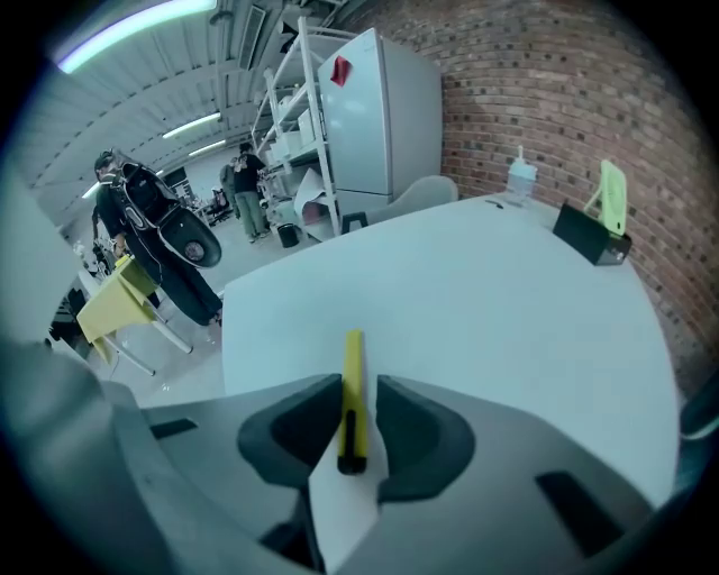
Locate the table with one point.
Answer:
[483, 304]

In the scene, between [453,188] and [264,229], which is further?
[264,229]

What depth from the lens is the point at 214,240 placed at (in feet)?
3.12

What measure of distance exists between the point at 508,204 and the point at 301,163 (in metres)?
2.18

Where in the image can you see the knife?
(354,388)

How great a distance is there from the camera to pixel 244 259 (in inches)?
80.21

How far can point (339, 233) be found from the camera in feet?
4.46

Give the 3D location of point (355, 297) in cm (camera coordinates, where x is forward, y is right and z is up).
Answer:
(17.9, -0.6, -0.5)

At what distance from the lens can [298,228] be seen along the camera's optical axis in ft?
7.20

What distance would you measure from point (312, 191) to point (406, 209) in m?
1.04

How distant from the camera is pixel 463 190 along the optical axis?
0.98 m

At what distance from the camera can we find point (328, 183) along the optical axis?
1.10 metres

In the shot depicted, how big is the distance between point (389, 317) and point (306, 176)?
1916 mm

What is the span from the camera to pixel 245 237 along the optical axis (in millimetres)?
2703

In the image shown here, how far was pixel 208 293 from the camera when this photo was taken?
113.4 centimetres

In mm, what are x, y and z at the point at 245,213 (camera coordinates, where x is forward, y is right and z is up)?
(2187, -1766, 1206)

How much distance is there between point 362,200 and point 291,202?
4.745 ft

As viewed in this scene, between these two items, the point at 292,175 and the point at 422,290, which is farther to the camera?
the point at 292,175
